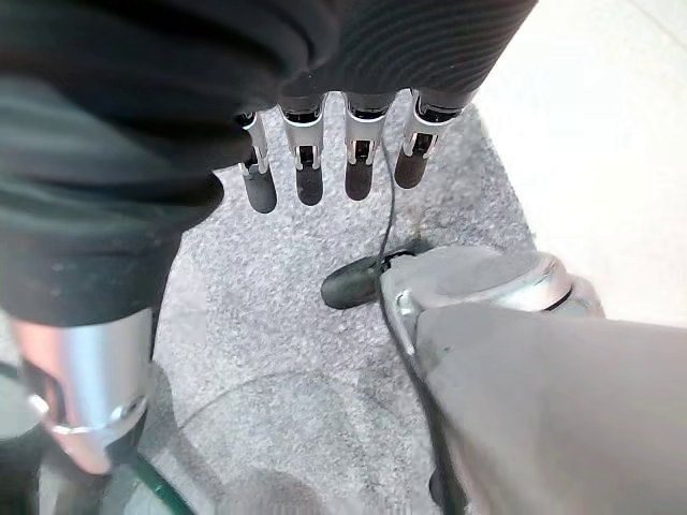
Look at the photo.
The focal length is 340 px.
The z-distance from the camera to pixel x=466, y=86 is 8.5 cm.
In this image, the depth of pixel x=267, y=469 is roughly 60.2 cm.
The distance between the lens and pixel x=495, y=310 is 18.2 cm.
